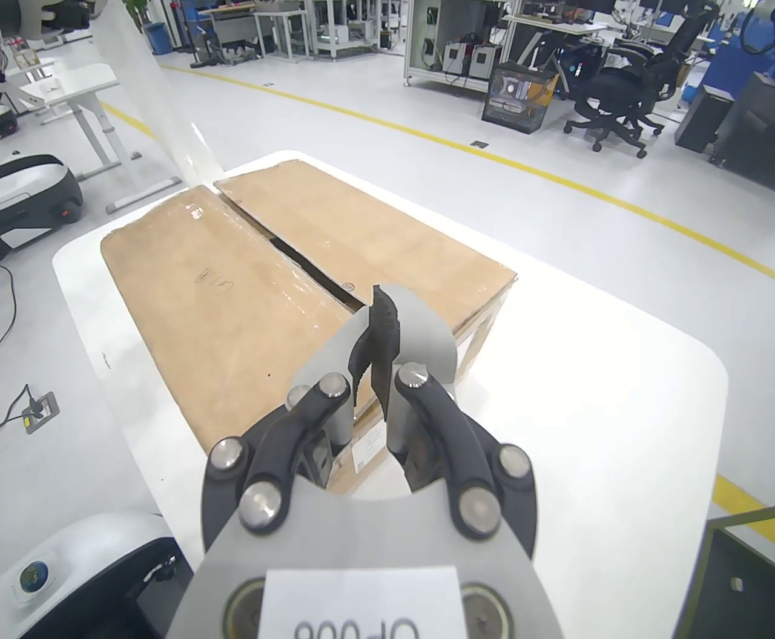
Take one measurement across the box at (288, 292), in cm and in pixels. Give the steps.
True size ≈ 25.4 cm
Edges: (143, 336), (458, 242)
Size in pixels = √((458 - 143)² + (336 - 242)²) = 329 px
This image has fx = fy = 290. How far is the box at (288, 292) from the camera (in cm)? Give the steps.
Depth = focal length × true size / size in pixels = 290 × 25.4 / 329 = 22.4 cm
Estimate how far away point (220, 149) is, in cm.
219.4
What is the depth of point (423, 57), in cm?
299.8
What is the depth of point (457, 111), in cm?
265.3
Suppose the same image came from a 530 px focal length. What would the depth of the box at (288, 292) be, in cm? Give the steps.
Depth = focal length × true size / size in pixels = 530 × 25.4 / 329 = 40.9 cm
